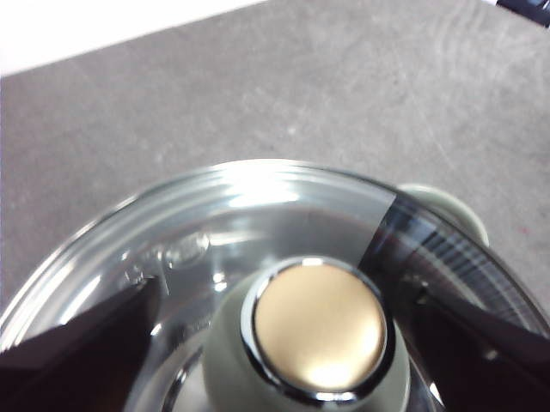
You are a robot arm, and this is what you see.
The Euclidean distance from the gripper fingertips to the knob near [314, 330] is 2.2cm.
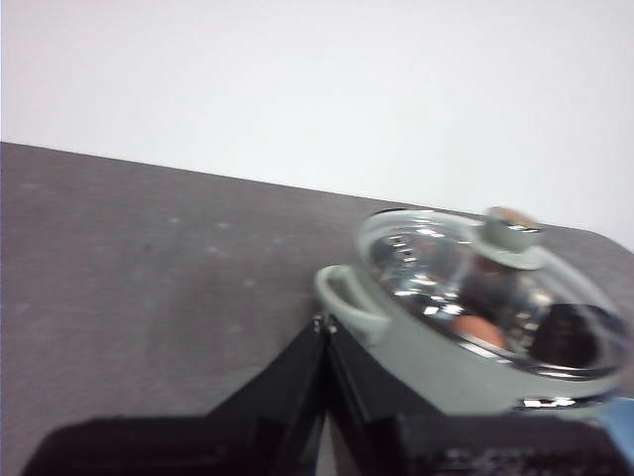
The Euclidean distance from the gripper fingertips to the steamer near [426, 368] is 19.9cm.
